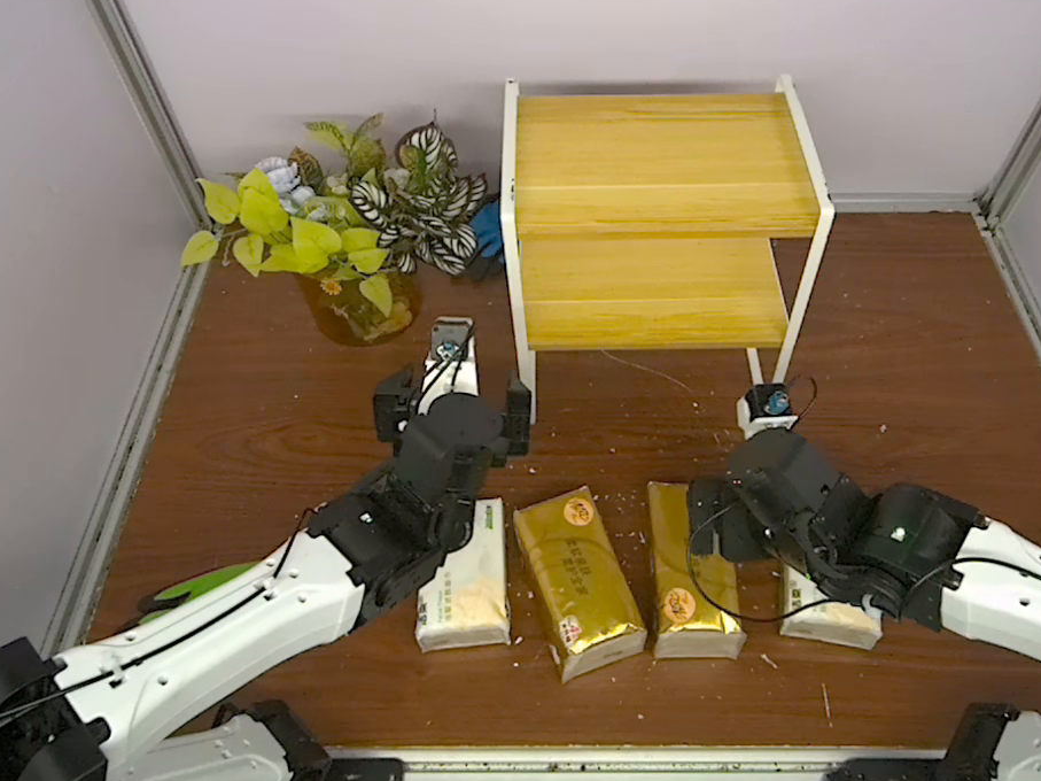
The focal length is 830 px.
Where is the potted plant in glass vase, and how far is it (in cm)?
(359, 213), 85.0 cm
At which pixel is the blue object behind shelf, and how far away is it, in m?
(490, 242), 1.154 m
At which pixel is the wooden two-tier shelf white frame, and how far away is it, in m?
(649, 224), 0.764 m
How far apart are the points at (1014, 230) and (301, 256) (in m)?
1.028
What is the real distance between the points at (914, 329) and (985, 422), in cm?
14.5
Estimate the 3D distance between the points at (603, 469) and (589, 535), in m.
0.125
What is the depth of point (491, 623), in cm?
80.2
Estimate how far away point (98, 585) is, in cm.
90.4
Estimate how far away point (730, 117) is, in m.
0.848
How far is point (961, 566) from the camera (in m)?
0.519
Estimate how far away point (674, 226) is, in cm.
75.1
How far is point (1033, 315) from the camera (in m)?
1.162
